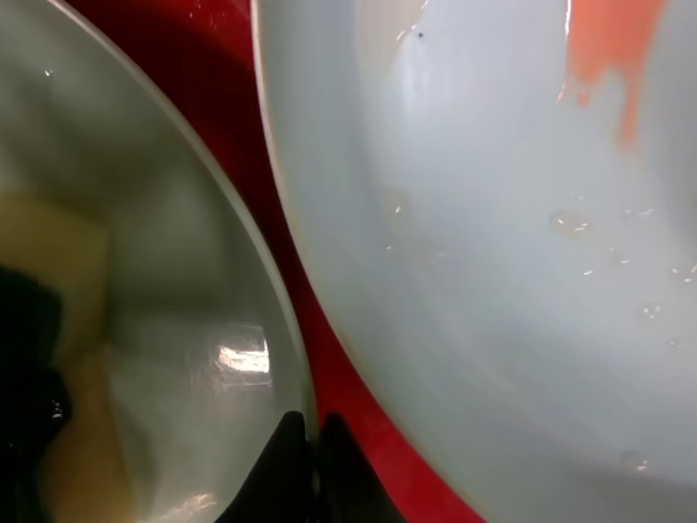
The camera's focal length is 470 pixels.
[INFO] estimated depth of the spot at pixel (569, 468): 9.0 centimeters
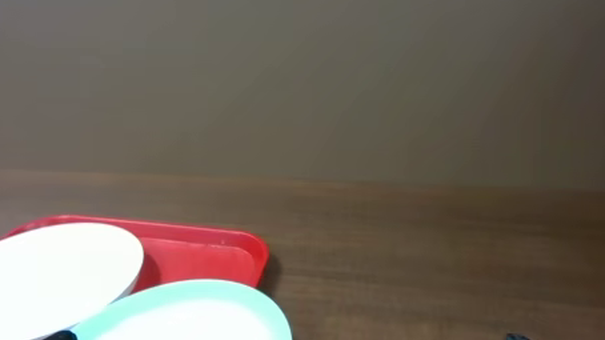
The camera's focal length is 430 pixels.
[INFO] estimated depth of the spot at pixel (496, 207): 54.7 centimeters
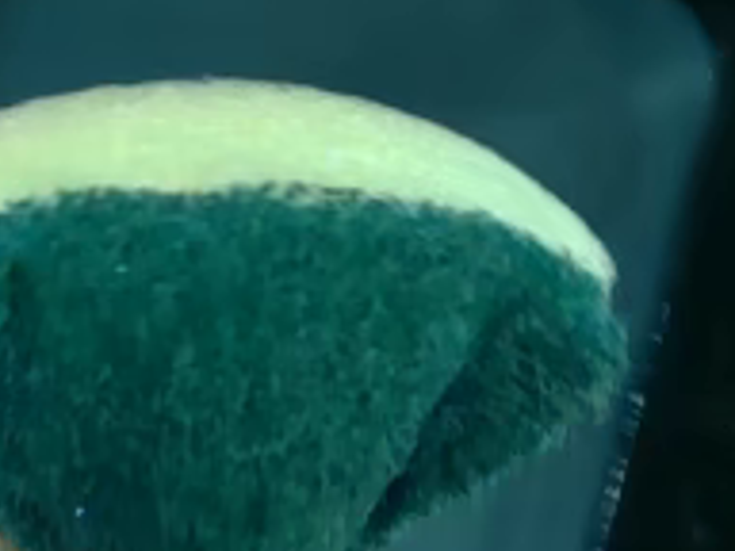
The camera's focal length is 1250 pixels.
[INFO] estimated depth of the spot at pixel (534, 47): 27.9 centimeters
